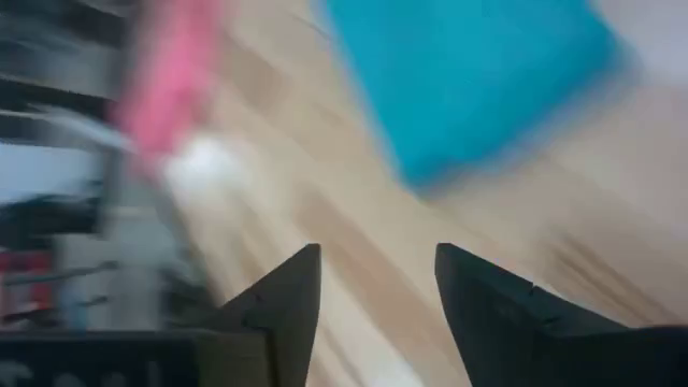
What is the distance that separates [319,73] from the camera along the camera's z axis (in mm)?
253

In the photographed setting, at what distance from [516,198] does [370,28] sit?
0.437ft

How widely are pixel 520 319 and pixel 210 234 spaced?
36.1cm

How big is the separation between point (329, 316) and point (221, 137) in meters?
0.217

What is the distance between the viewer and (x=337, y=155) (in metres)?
0.240

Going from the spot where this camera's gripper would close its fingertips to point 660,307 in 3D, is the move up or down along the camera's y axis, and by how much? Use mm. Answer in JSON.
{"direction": "down", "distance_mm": 22}

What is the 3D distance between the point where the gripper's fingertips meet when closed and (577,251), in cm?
9.1

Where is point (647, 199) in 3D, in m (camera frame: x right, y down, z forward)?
(0.111, 0.002, 0.127)

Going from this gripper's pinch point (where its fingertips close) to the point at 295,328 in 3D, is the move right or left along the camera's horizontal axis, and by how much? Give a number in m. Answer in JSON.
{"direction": "left", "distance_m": 0.021}

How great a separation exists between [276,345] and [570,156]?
0.141 metres

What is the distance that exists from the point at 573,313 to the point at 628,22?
0.421 feet

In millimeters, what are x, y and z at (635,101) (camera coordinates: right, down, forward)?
(109, -35, 130)

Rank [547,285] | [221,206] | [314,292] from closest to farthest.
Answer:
[314,292] < [547,285] < [221,206]

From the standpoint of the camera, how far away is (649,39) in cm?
12.7

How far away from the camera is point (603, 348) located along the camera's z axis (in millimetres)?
46

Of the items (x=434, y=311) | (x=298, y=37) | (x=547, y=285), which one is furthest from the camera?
(x=298, y=37)

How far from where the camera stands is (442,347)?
18.5 cm

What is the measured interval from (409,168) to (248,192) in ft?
0.582

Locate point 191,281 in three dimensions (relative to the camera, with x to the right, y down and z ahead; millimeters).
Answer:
(-164, 91, 368)

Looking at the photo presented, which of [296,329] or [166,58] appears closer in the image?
[296,329]

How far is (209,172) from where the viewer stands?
1.243ft

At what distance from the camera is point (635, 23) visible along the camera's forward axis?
0.130 m

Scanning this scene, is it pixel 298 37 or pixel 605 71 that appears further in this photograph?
pixel 298 37

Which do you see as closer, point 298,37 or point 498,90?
point 498,90

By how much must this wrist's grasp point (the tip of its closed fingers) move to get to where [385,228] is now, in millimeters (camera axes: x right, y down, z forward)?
(13, 2, 103)

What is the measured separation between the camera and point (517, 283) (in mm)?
77

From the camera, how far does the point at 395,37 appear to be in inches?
7.92
